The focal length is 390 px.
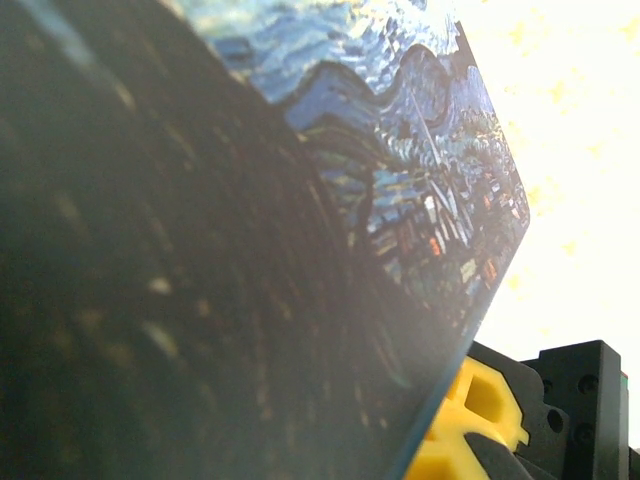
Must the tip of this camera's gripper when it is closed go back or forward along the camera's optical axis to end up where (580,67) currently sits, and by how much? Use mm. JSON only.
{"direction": "forward", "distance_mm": 409}

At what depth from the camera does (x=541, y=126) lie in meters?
0.54

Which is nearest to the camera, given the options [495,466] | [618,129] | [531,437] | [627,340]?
[495,466]

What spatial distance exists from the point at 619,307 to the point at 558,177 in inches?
8.07

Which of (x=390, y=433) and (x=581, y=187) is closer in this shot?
(x=390, y=433)

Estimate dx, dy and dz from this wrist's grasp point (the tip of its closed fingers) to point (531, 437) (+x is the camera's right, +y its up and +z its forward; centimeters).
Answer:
(5.9, -2.0, 1.5)

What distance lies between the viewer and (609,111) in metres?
0.50

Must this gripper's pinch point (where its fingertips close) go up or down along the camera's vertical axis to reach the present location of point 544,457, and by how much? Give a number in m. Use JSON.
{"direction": "down", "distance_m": 0.027}

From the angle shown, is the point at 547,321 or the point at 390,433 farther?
the point at 547,321

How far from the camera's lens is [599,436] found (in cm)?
11.7

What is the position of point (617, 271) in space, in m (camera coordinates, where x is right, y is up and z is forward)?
(0.421, -0.042, 0.542)

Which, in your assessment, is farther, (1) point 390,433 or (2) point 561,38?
(2) point 561,38

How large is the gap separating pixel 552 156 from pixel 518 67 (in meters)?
0.13

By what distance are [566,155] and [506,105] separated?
0.11 meters

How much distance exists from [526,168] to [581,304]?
0.22 metres

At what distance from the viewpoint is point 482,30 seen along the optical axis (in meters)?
0.55

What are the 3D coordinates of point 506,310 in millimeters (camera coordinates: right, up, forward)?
(309, -112, 632)

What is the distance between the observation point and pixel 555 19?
0.50 metres

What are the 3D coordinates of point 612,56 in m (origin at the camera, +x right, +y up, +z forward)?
(0.370, 0.229, 0.485)

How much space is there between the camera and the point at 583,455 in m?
0.12

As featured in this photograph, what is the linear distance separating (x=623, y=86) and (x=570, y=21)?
4.16 inches

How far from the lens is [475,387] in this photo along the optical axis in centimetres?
11.1

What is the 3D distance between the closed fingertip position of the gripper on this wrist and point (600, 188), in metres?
0.59

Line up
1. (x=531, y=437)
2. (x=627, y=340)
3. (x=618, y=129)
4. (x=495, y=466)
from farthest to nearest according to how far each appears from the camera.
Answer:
(x=627, y=340)
(x=618, y=129)
(x=531, y=437)
(x=495, y=466)

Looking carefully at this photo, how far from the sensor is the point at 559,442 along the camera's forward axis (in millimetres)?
117

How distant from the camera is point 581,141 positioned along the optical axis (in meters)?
0.52

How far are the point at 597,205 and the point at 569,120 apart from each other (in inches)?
4.81
